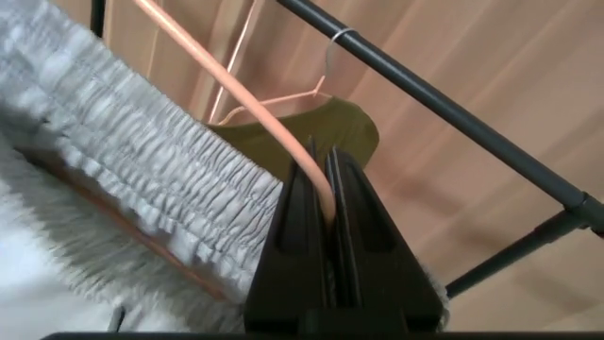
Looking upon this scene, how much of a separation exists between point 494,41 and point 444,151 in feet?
0.720

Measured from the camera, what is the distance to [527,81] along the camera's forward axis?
1.624 ft

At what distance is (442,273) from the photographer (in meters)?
0.816

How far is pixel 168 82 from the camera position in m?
0.810

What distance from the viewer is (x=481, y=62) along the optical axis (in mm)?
504

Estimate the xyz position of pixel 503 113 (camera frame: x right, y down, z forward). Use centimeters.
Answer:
(35.8, -10.0, 54.0)

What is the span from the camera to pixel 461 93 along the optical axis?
1.795 feet

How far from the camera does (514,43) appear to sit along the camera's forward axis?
47.2 centimetres

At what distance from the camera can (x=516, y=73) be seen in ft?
1.617

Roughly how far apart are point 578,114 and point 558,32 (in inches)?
5.58

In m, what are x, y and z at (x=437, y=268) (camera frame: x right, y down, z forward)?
(0.364, 0.260, 0.817)

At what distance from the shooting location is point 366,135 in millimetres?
500

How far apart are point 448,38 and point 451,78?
0.231 ft

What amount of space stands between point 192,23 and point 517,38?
2.059 feet

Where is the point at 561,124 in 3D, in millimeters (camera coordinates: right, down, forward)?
(436, -78, 512)

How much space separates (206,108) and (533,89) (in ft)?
2.296

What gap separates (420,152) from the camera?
2.120 feet

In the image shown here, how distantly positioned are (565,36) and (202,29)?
665 millimetres
